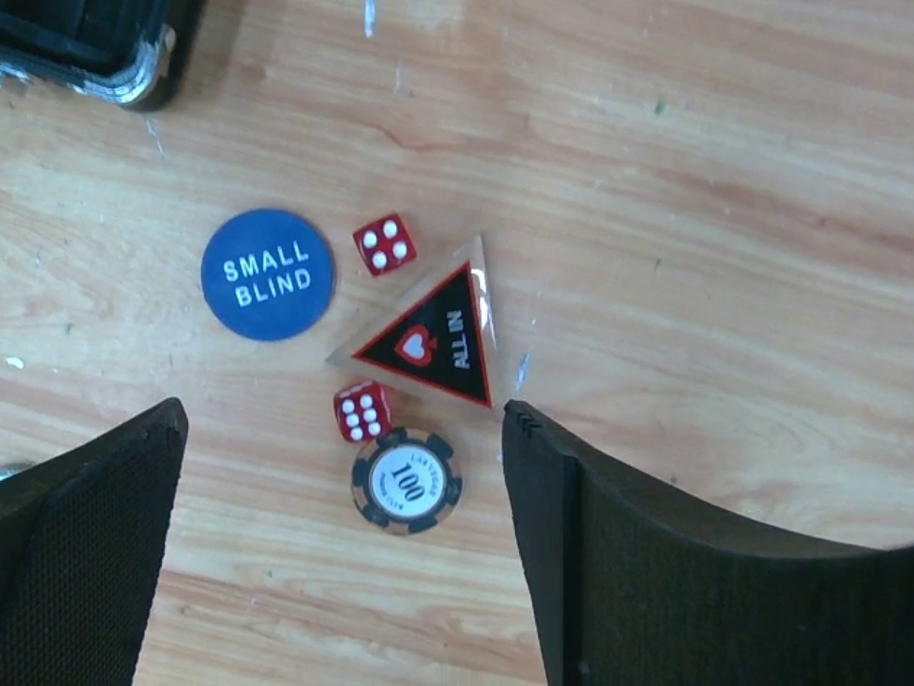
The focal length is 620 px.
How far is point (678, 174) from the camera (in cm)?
21.8
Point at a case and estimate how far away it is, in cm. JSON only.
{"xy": [101, 42], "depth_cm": 18.7}
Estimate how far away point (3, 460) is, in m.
0.242
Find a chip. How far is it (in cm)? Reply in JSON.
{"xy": [404, 479], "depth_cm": 22.6}
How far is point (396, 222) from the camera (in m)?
0.208
